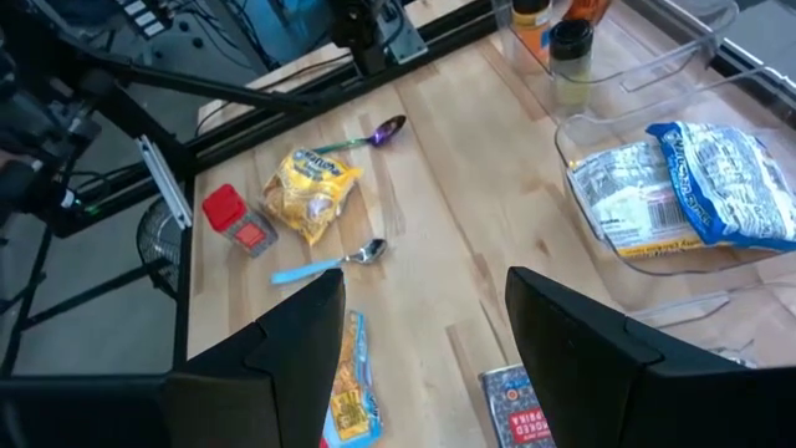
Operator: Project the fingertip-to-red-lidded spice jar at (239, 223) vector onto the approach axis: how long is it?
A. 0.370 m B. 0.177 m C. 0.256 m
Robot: A.
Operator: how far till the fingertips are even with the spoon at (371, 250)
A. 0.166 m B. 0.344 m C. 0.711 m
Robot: B.
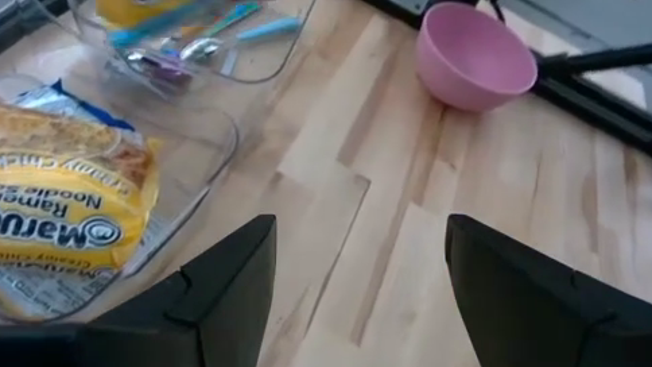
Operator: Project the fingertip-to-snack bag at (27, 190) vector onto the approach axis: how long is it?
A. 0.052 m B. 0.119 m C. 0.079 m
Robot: B.
